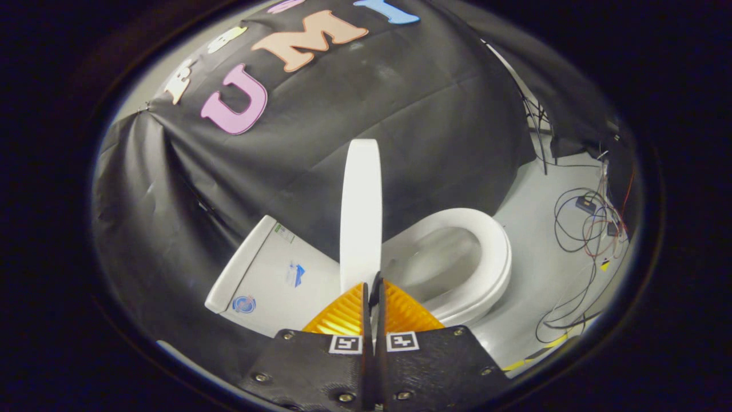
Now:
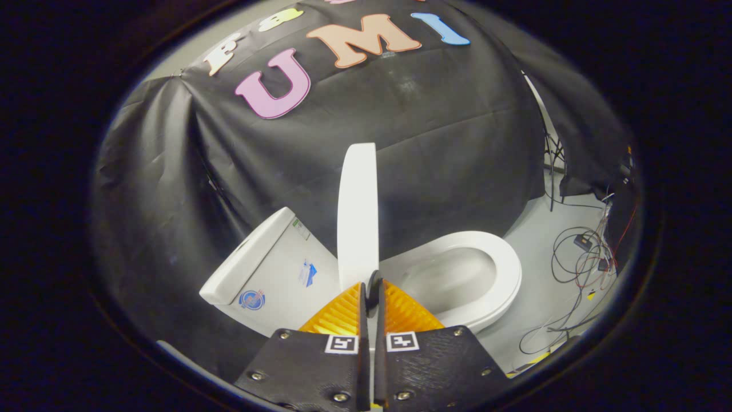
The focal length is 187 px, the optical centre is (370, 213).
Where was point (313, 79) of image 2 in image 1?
[268, 87]
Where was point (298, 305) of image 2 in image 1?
[289, 305]
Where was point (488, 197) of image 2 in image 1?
[472, 170]
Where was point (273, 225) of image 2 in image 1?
[255, 234]
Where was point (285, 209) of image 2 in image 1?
[265, 217]
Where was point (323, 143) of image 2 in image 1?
[293, 146]
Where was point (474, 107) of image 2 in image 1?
[436, 81]
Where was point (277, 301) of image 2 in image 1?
[267, 303]
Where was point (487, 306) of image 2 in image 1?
[479, 290]
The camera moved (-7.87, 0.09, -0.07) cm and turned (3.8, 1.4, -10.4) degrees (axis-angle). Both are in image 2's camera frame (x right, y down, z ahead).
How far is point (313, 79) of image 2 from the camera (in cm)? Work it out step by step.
Match in image 1: (268, 87)
Lens distortion: too large to triangulate
Depth ≈ 49.3 cm
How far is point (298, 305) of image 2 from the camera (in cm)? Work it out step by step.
Match in image 1: (289, 305)
Lens distortion: too large to triangulate
Depth ≈ 31.2 cm
